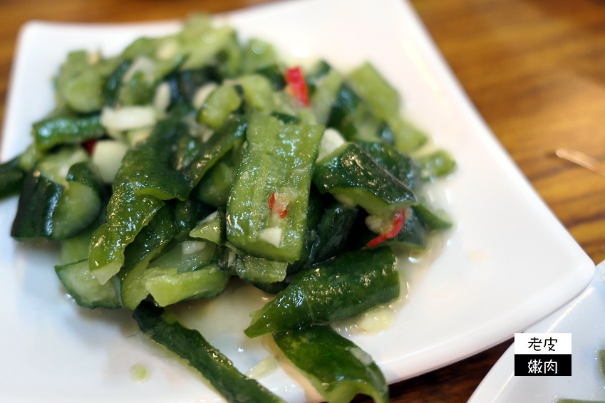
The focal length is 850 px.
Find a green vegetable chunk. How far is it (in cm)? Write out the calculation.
Position in the image: (331, 291)
Edges: (244, 331), (396, 265)
Size in pixels = √((396 − 244)² + (331 − 265)²) = 166 px
Real size ≈ 4.6 cm
Distance from the camera = focal length × real size ÷ size in pixels = 850 × 4.6 ÷ 166 = 23.6 cm
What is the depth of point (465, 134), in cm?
28.5
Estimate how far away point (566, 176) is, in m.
0.294
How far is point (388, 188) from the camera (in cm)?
24.1
